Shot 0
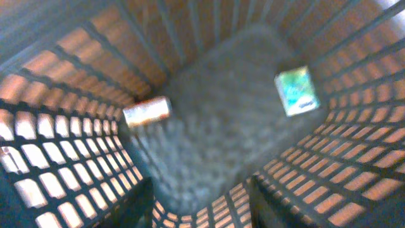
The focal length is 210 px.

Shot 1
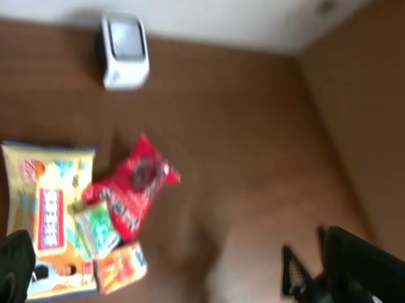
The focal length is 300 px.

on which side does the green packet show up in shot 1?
left

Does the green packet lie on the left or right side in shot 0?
right

